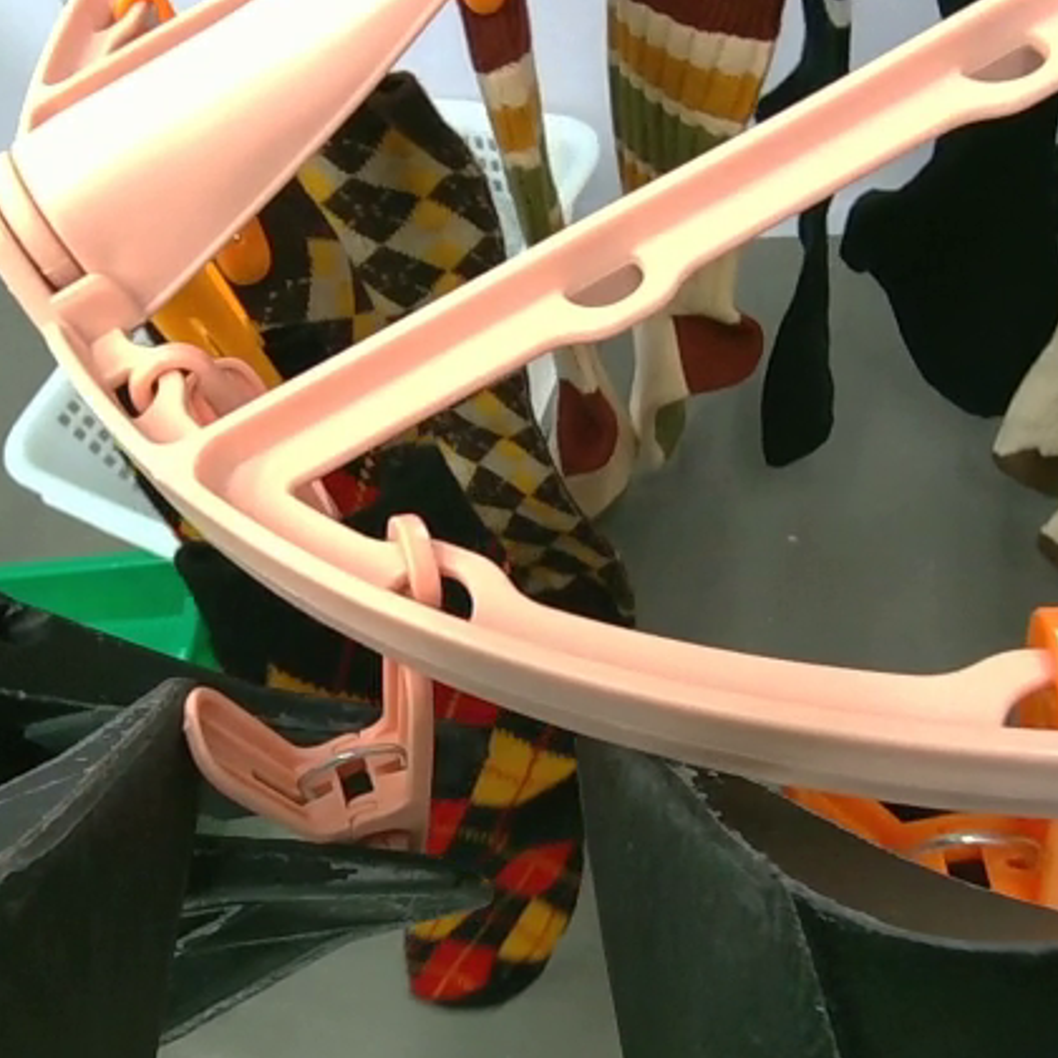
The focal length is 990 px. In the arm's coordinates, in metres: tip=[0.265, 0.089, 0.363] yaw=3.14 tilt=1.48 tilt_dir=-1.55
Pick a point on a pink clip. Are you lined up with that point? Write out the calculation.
Pink clip: at (361, 784)
Spot straight below the gripper: (390, 699)
Offset right in the picture: about -0.009 m
Offset up in the picture: about -0.008 m
Picture right, in the arm's axes = (cos(yaw), sin(yaw)) = (cos(3.14), sin(3.14)) = (-1.000, 0.002)
Picture up, in the arm's axes = (-sin(yaw), cos(yaw)) = (-0.002, -1.000)
Move = offset right * picture right + offset up * picture up = -0.009 * (-1.000, 0.002) + (-0.008) * (-0.002, -1.000) = (0.009, 0.008) m
Goal = tip + move = (0.265, 0.089) + (0.009, 0.008) = (0.274, 0.097) m
Length of the move = sqrt(0.009^2 + 0.008^2) = 0.012 m
Lined up (within 0.02 m)? 0.012 < 0.02, so yes
